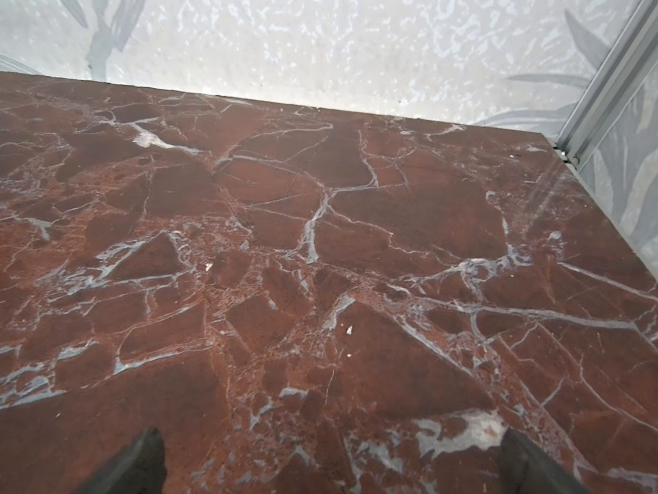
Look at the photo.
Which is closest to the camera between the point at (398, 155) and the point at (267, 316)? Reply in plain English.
The point at (267, 316).

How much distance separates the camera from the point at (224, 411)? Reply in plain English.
Estimated at 16.8 cm.

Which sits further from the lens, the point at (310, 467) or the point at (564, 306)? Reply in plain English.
The point at (564, 306) sits farther back.

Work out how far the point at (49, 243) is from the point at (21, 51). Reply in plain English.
Somewhere around 32.3 cm.

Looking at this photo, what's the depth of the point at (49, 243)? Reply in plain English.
Roughly 22.6 cm.

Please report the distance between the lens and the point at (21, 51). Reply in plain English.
I'd estimate 39.6 cm.

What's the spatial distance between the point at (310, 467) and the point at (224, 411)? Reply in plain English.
Straight line: 5.0 cm.

